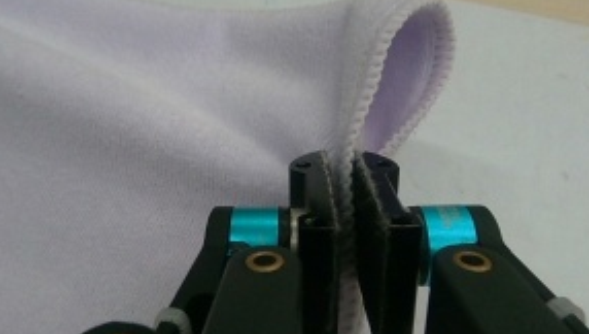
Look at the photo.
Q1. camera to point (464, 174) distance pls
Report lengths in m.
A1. Estimated at 0.192 m.

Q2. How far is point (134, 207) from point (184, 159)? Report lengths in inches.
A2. Around 1.1 in.

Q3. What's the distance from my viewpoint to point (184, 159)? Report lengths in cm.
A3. Its depth is about 17.8 cm.

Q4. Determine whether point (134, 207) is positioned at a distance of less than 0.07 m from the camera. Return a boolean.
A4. False

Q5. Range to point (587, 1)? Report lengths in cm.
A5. It's 29.3 cm away.

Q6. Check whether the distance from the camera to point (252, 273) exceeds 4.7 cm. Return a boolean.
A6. True

